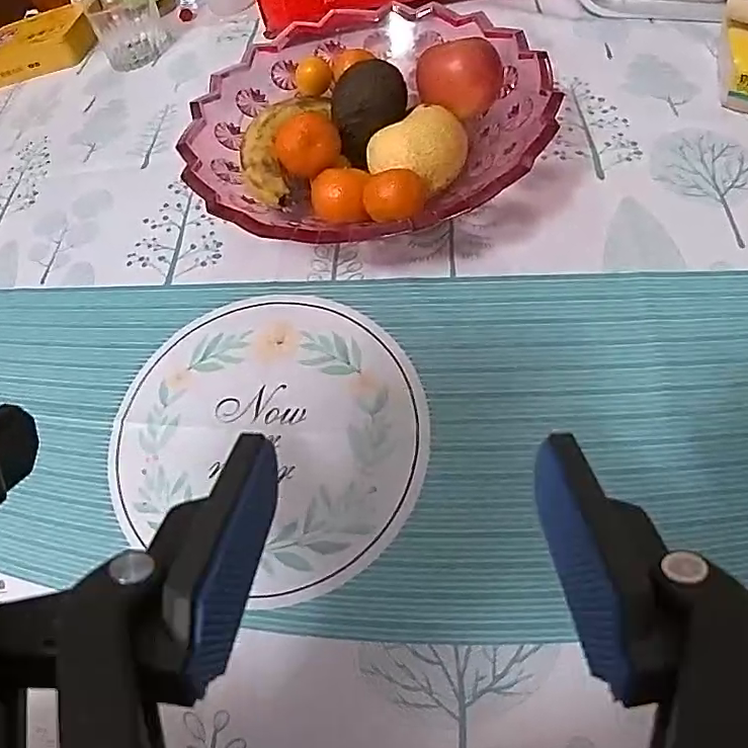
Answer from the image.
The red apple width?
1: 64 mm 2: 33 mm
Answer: 1
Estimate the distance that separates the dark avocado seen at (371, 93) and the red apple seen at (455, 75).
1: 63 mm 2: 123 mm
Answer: 1
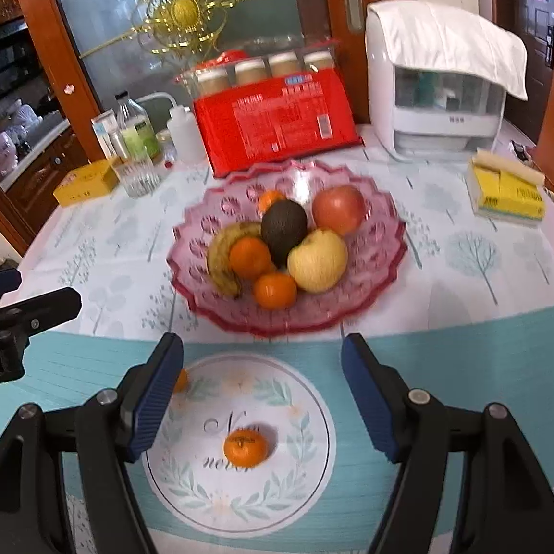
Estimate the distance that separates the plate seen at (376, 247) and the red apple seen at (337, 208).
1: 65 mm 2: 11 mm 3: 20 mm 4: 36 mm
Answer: 1
